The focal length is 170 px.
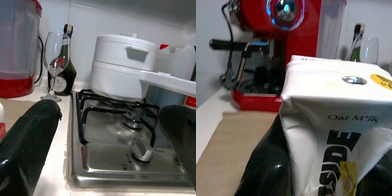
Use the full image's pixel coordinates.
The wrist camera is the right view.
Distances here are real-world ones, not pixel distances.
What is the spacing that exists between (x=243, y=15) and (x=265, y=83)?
189 mm

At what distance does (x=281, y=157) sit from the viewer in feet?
0.188

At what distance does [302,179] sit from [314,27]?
34.6 centimetres

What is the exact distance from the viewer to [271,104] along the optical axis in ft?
1.282

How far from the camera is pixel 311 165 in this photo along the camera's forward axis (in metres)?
0.064

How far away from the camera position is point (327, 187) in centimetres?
7.2

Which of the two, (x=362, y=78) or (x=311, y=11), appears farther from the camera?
(x=311, y=11)

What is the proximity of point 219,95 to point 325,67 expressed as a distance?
1.572 ft

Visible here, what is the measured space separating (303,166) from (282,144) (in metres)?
0.011

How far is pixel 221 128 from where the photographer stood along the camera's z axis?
12.42 inches

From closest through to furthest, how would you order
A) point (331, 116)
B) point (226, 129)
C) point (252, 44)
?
1. point (331, 116)
2. point (226, 129)
3. point (252, 44)

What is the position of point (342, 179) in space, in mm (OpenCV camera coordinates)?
(20, 33, 67)

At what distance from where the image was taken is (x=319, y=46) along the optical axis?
0.376 m

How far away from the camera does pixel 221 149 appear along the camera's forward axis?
25.7 cm

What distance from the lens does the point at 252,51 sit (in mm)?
391

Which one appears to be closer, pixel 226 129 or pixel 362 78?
pixel 362 78

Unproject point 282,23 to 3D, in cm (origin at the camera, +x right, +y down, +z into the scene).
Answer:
(-2.4, -15.3, 34.3)
